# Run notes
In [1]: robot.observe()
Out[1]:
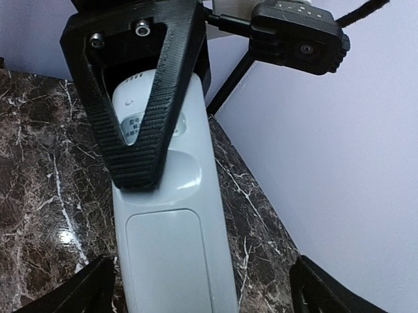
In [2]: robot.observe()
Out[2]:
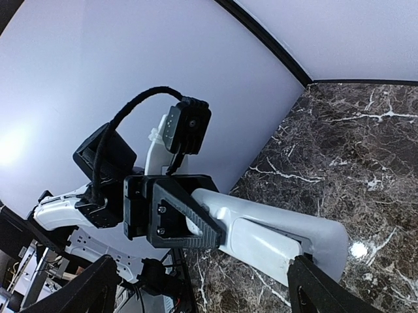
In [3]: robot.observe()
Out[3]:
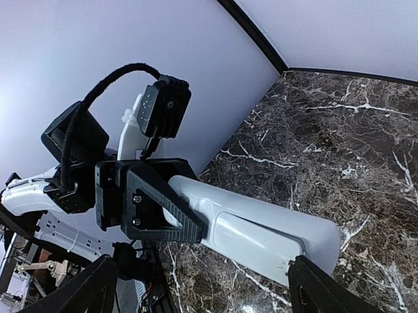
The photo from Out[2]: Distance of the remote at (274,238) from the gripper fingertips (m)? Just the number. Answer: 0.049
